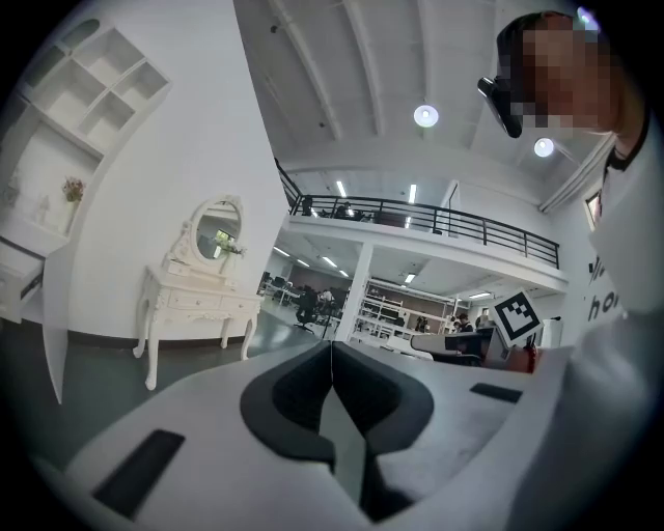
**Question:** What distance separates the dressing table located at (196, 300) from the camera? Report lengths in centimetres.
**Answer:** About 87.2 cm.

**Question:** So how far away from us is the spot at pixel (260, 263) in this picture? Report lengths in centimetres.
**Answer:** About 191.3 cm.

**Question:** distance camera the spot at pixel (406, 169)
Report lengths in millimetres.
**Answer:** About 3624 mm.

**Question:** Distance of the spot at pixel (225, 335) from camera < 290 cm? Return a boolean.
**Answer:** True

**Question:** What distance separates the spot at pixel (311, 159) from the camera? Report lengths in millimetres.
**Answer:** About 4320 mm.

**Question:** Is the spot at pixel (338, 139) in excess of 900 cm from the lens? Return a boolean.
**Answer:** False

